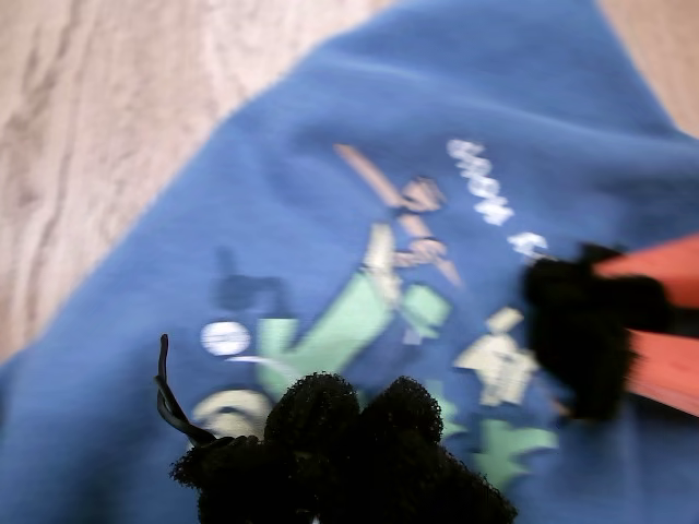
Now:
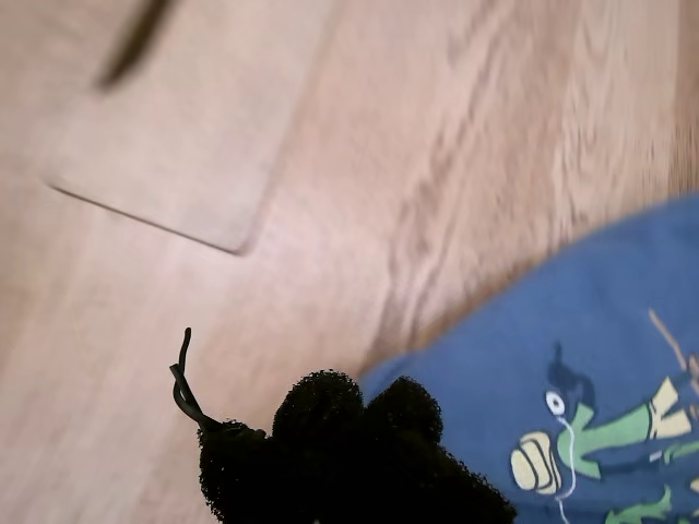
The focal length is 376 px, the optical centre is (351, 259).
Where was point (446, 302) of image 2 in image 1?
[75, 258]
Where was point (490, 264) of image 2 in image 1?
[138, 192]
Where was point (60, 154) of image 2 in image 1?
out of view
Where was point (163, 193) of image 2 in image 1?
out of view
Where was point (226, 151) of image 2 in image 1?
out of view
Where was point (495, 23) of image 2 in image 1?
out of view
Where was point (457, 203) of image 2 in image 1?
[66, 126]
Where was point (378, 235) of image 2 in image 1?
out of view
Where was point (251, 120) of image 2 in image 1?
out of view
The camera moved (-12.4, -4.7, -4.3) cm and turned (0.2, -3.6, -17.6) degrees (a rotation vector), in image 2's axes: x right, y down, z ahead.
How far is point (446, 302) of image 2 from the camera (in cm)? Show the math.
Same point in image 1: (75, 258)
Lens distortion: small
Without the rotation = (75, 258) rotated by (-0.2, 3.6, 17.6) degrees = (122, 183)
Disparity in x = 122 - 446 = -324 px
Pixels from centre = 122 - 351 = -229 px
Depth = (focal length * move right - pixels from centre * move ahead) / disparity = (376 * (-12.4) - (-229) * (-4.3)) / (-324) = (-4662.4 - 984.7) / (-324) = -5647.1 / (-324) = 17.4 cm
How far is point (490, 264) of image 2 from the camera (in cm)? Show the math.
Same point in image 1: (138, 192)
Lens distortion: small
Without the rotation = (138, 192) rotated by (-0.2, 3.6, 17.6) degrees = (197, 140)
Disparity in x = 197 - 490 = -293 px
Pixels from centre = 197 - 351 = -154 px
Depth = (focal length * move right - pixels from centre * move ahead) / disparity = (376 * (-12.4) - (-154) * (-4.3)) / (-293) = (-4662.4 - 662.2) / (-293) = -5324.6 / (-293) = 18.2 cm
